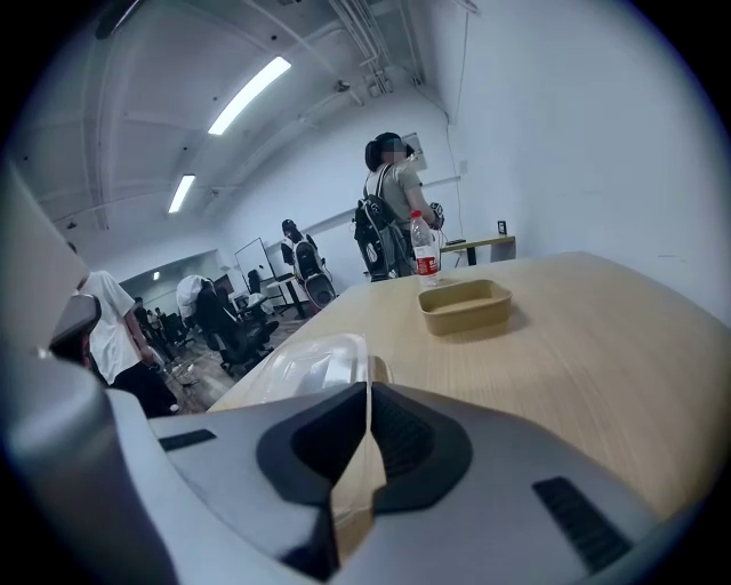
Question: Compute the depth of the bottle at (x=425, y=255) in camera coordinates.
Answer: 48.0 cm.

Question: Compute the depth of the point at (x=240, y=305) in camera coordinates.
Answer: 386.3 cm.

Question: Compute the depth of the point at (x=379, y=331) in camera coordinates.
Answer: 36.8 cm.

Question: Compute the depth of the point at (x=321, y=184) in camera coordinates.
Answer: 252.7 cm.

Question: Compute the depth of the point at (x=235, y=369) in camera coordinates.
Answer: 181.9 cm.

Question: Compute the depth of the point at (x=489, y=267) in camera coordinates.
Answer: 52.3 cm.

